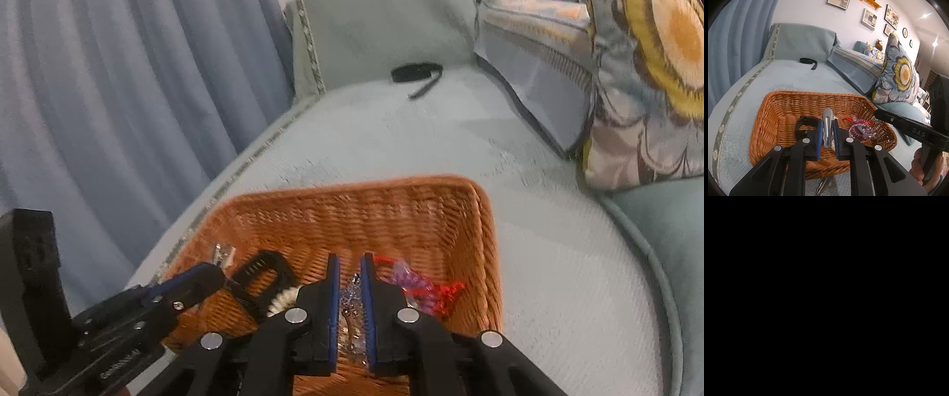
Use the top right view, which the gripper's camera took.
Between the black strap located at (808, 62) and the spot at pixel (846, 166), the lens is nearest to the spot at pixel (846, 166).
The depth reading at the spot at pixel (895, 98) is 388 millimeters.
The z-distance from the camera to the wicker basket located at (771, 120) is 165 millimeters.
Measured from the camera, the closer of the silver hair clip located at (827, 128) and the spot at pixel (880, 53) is the silver hair clip located at (827, 128).
